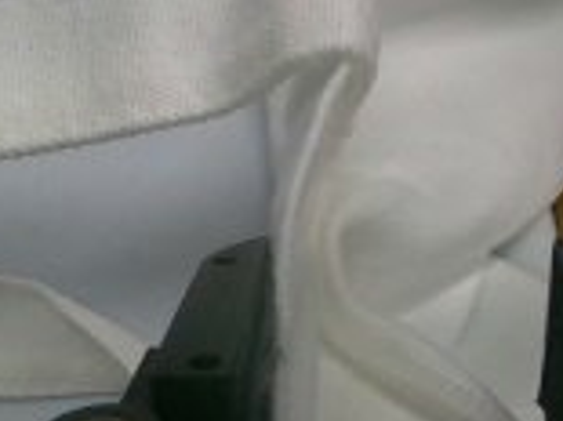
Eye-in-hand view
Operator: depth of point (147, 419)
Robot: 7.0 centimeters
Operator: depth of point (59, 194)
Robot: 17.4 centimeters
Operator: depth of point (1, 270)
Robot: 16.2 centimeters
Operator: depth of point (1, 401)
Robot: 14.7 centimeters
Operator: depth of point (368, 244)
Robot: 14.3 centimeters
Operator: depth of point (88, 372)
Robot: 13.8 centimeters
